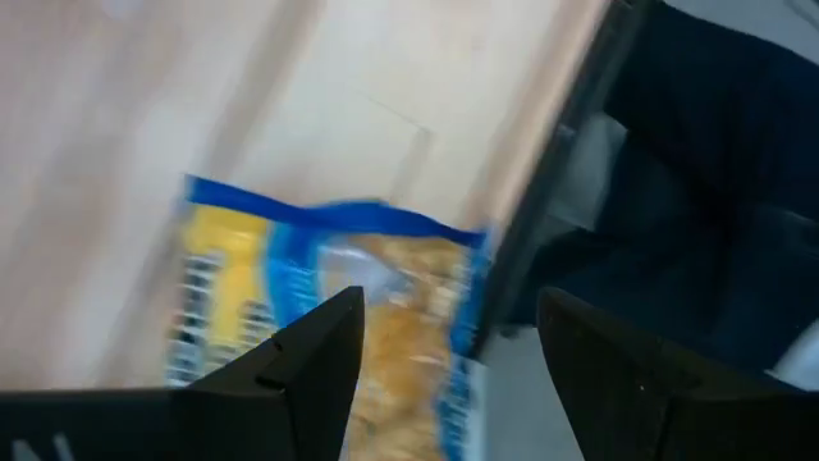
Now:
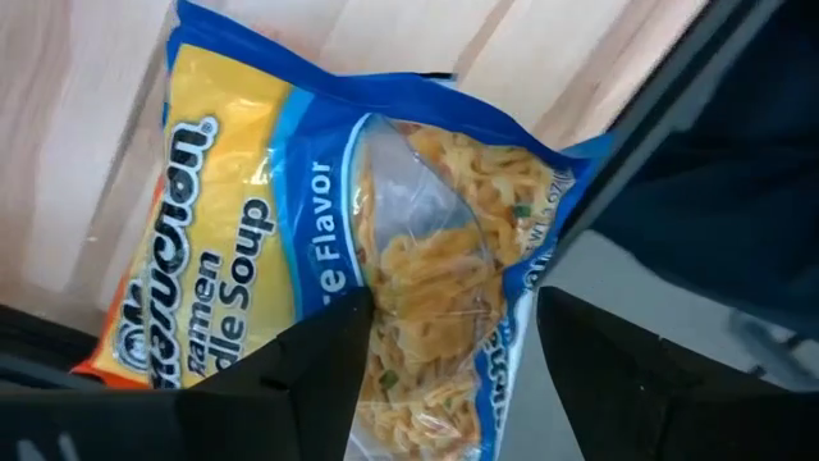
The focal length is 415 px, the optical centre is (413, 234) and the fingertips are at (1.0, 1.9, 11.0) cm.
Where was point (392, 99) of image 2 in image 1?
[345, 220]
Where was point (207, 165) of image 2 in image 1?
[215, 284]
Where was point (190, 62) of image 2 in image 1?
[198, 215]
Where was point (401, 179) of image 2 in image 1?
[356, 270]
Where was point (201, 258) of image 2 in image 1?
[218, 350]
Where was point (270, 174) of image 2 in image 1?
[264, 282]
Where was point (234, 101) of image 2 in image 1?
[231, 236]
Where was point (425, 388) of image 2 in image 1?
[396, 428]
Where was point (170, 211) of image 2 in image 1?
[192, 323]
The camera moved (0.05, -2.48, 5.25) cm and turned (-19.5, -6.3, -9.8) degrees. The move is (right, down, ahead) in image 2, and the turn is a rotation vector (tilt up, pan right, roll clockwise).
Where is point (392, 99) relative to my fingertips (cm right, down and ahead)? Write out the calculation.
Match in image 1: (345, 220)
Lens distortion: small, but the point shifts too little to triangulate reliably
Estimated depth ≈ 10.4 cm
Right of the camera = (x - centre x) × depth / focal length = (392 - 413) × 10.4 / 415 = -0.5 cm
Down from the camera = (y - centre y) × depth / focal length = (99 - 234) × 10.4 / 415 = -3.4 cm
Offset = (right, down, depth) - fingertips = (-0.5, -3.4, 10.4) - (1.0, 1.9, 11.0) = (-1.5, -5.3, -0.6) cm
Would the fingertips close on that exact spot? no
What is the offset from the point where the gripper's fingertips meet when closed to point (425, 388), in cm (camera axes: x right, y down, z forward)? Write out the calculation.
Match in image 1: (396, 428)
Lens distortion: small
Without the rotation = (396, 428) rotated by (19.5, 6.3, 9.8) degrees = (423, 273)
Parallax in y = 273 - 388 = -115 px
Pixels from centre = 273 - 234 = 39 px
Depth = (focal length × move down - pixels from centre × move ahead) / parallax = (415 × (-2.48) - 39 × 5.25) / (-115) = (-1029.2 - 204.75) / (-115) = -1233.95 / (-115) = 10.7 cm
Right of the camera = (x - centre x) × depth / focal length = (425 - 413) × 10.7 / 415 = 0.3 cm
Down from the camera = (y - centre y) × depth / focal length = (388 - 234) × 10.7 / 415 = 4.0 cm
Offset = (right, down, depth) - fingertips = (0.3, 4.0, 10.7) - (1.0, 1.9, 11.0) = (-0.7, 2.1, -0.3) cm
Would the fingertips close on that exact spot? no
